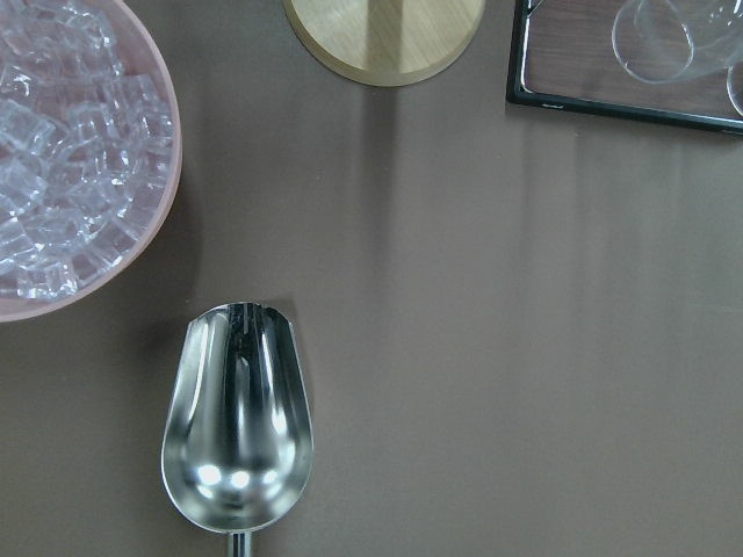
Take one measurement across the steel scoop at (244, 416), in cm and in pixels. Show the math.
Real size: about 14.6 cm
Endpoints: (221, 532), (266, 308)
Size in the image = sqrt((266 - 221)^2 + (532 - 308)^2) = 228 px
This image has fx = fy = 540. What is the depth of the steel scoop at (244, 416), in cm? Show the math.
Distance = focal length * real size / size in the image = 540 * 14.6 / 228 = 34.6 cm
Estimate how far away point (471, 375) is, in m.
0.40
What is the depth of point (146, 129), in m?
0.32
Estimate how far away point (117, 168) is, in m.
0.32
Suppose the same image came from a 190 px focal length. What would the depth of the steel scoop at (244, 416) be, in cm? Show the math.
Distance = focal length * real size / size in the image = 190 * 14.6 / 228 = 12.2 cm
